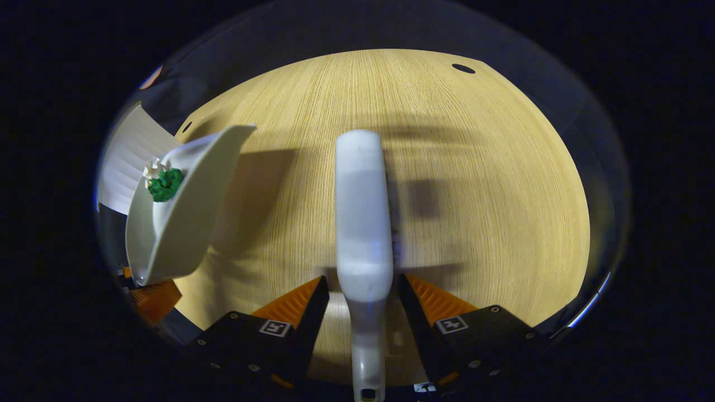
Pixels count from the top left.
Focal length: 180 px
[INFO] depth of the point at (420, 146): 14.7 cm
